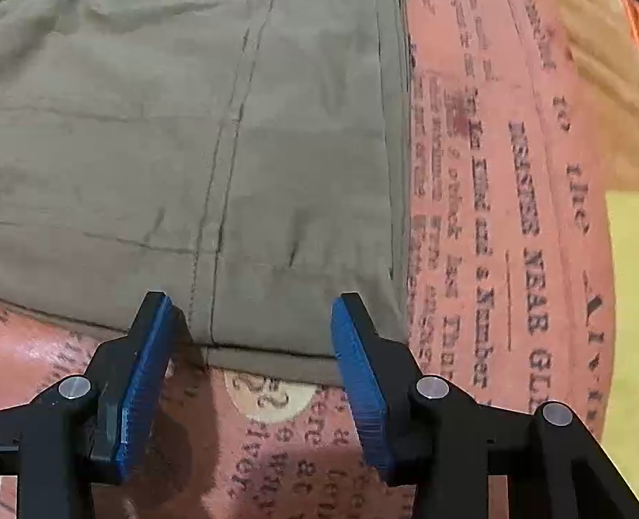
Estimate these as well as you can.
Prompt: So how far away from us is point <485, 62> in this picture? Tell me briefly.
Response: Seen from the camera, point <485, 62> lies at a depth of 217 mm.

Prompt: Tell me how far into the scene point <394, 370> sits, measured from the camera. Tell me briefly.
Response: The distance between the lens and point <394, 370> is 90 mm.

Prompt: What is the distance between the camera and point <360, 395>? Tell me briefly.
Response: Looking through the camera, point <360, 395> is about 90 mm away.

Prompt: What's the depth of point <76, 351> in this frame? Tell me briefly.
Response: Point <76, 351> appears at a camera distance of 115 mm.

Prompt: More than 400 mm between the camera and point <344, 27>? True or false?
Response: false

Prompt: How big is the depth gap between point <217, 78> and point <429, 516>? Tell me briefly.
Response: The extra depth of point <217, 78> over point <429, 516> is 117 mm.

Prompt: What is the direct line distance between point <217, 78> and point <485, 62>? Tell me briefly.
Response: The vector from point <217, 78> to point <485, 62> has a length of 152 mm.

